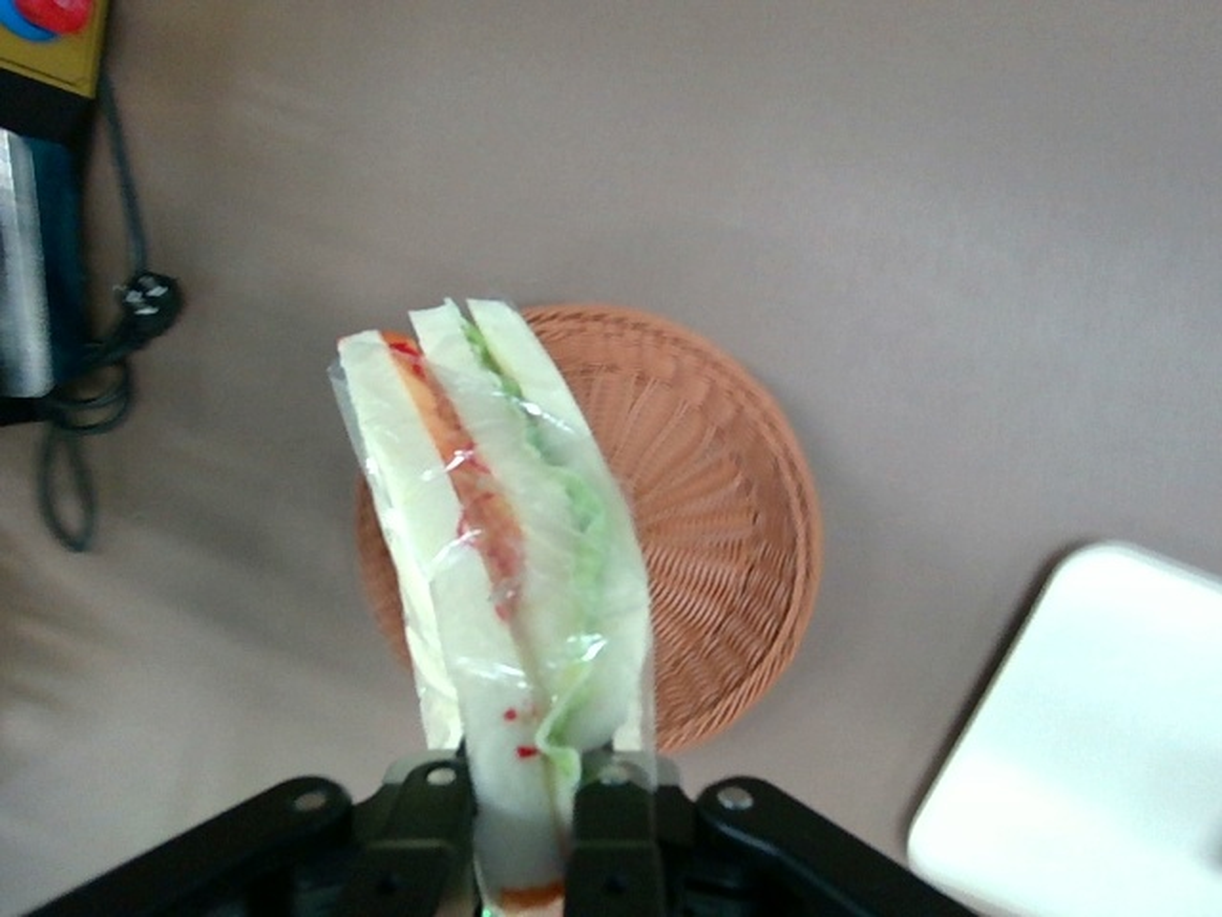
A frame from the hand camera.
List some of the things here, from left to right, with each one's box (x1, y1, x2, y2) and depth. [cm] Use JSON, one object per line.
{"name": "yellow emergency stop box", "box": [0, 0, 109, 97], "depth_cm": 46.2}
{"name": "black power plug", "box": [115, 271, 183, 350], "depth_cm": 49.9}
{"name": "brown wicker basket", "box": [357, 304, 821, 753], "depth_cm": 47.7}
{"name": "white tray", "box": [909, 544, 1222, 917], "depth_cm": 49.3}

